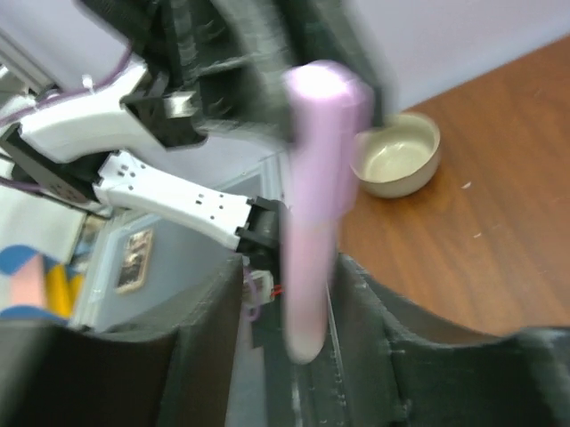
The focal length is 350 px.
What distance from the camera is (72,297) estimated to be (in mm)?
1844

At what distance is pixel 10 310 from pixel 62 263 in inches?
16.85

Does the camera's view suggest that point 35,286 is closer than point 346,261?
No

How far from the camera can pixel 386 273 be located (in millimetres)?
503

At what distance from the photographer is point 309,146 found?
0.312 ft

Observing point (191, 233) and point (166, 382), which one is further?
point (191, 233)

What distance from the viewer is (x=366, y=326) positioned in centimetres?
9.1

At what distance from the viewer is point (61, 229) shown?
2288mm

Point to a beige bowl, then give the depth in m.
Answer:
[398, 157], 0.598 m

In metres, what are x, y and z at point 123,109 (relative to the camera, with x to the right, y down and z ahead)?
(-0.142, -0.092, 0.292)

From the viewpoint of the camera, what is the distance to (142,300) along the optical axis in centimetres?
70.2

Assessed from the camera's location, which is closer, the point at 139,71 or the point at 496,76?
the point at 139,71

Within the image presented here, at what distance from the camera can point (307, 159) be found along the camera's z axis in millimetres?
97

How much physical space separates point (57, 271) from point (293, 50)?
2257 mm

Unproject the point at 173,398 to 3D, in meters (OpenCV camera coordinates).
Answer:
(-0.022, 0.034, 0.065)

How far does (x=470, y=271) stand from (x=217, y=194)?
345 mm

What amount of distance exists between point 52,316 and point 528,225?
193.5 centimetres

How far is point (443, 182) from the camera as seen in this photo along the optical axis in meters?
0.54
